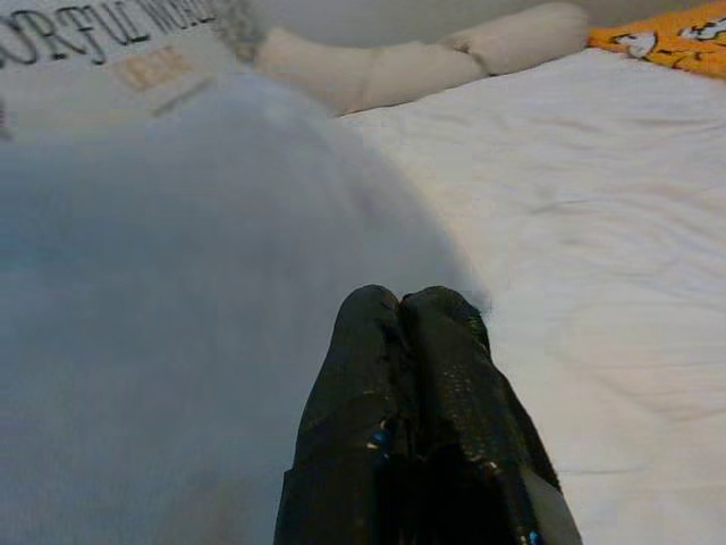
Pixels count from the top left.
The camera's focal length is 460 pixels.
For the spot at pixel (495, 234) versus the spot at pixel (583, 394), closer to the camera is the spot at pixel (583, 394).
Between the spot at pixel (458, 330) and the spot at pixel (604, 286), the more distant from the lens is the spot at pixel (604, 286).
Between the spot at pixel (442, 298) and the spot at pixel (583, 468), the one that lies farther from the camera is the spot at pixel (583, 468).
